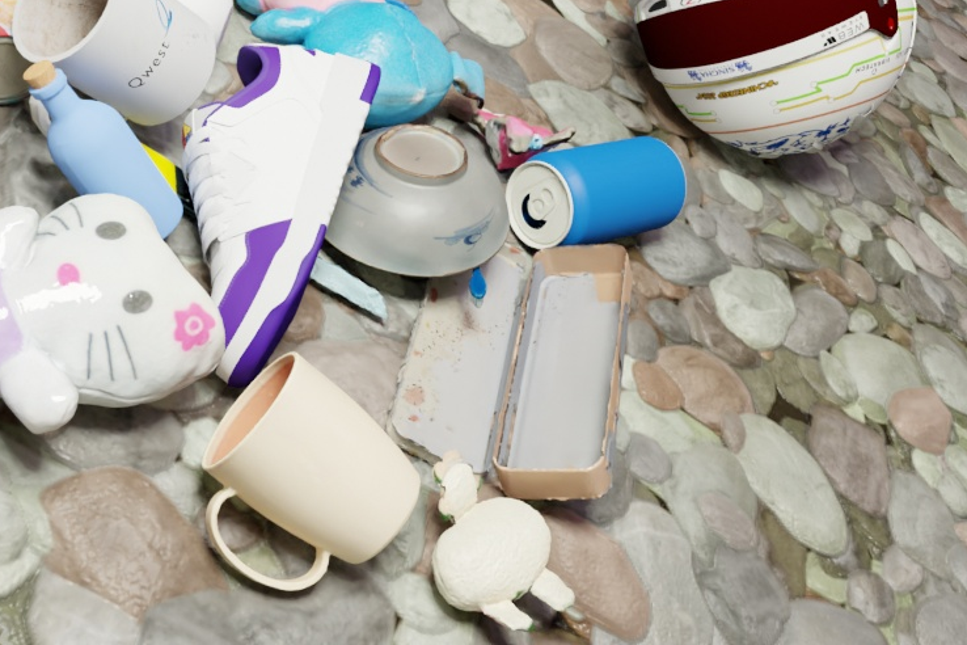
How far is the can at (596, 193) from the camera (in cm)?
96.9
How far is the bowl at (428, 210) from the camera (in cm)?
85.9
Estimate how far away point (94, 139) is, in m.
0.702
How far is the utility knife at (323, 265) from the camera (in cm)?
80.9
